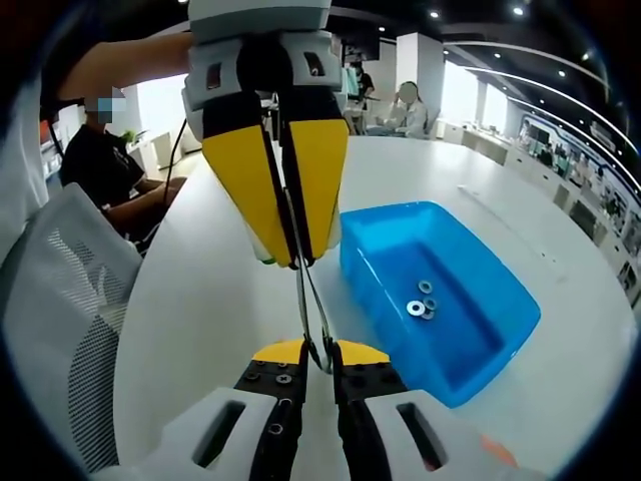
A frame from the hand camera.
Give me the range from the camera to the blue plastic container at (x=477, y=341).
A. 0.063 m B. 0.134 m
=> B
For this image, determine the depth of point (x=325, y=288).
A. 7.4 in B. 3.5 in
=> A
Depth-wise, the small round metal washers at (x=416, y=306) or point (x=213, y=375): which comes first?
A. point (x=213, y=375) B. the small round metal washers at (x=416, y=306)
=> A
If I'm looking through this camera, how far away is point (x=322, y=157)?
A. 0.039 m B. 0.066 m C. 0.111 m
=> B
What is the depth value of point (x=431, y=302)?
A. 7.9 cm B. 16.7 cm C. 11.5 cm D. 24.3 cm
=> B
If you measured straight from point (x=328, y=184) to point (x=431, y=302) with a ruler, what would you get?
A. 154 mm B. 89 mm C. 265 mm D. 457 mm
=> A
